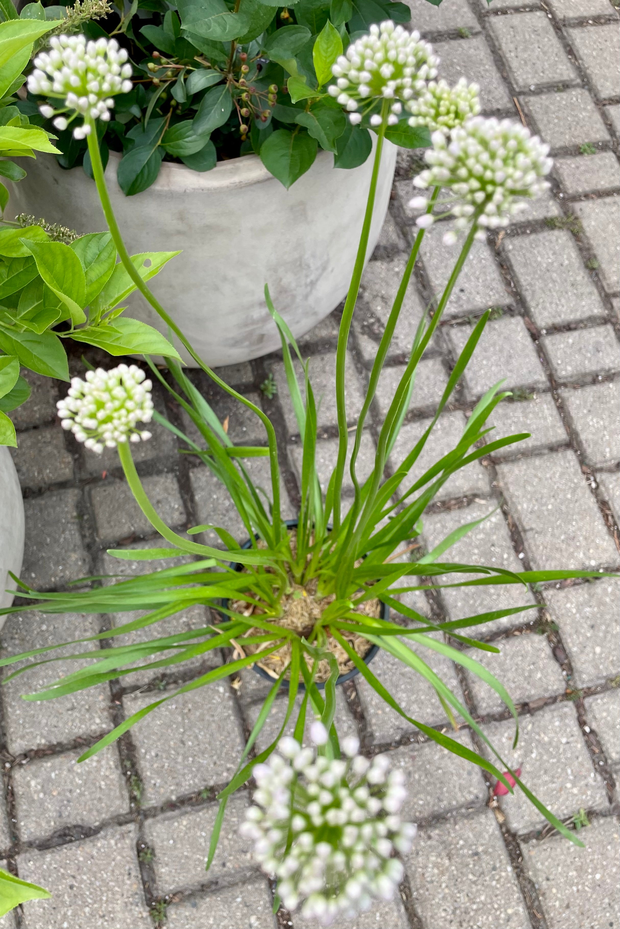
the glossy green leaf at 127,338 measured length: 9 cm
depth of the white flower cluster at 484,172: 79 cm
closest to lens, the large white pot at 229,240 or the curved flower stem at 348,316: The curved flower stem
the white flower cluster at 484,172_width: 9 cm
